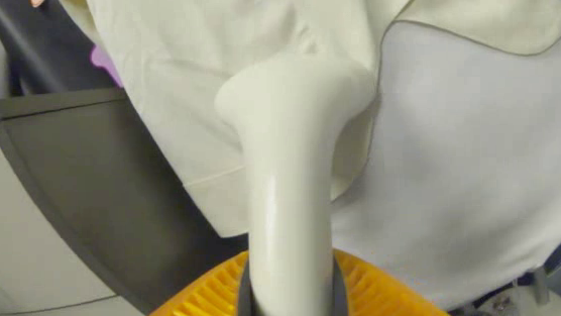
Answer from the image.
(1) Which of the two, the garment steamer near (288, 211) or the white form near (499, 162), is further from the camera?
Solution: the white form
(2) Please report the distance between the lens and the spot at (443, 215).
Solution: 231 millimetres
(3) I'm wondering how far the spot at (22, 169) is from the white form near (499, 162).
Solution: 336 millimetres
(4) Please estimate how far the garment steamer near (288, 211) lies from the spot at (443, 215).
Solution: 165 millimetres
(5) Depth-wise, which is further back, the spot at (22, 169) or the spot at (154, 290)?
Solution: the spot at (154, 290)
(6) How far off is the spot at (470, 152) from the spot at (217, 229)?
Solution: 227 millimetres
